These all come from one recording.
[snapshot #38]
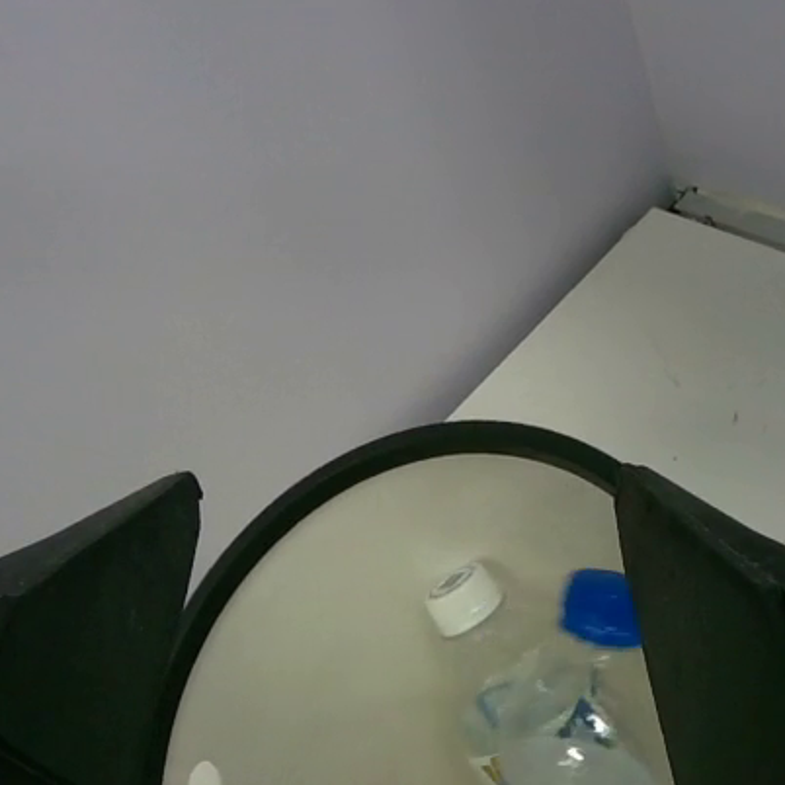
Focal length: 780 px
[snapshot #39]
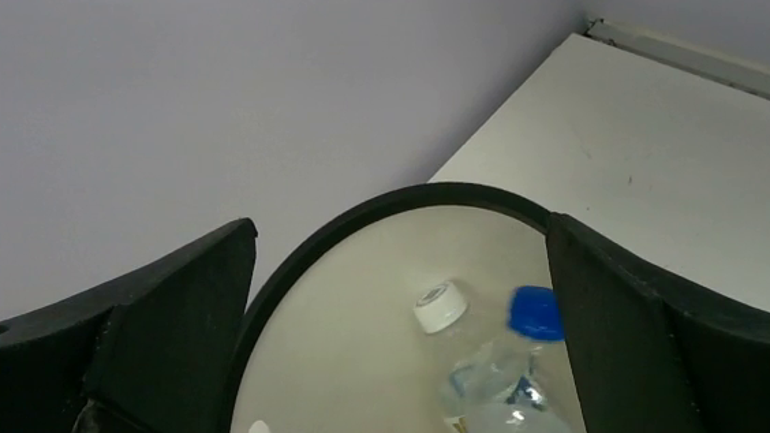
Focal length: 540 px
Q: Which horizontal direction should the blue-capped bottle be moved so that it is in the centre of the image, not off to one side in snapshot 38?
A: Left
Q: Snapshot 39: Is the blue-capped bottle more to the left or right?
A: Right
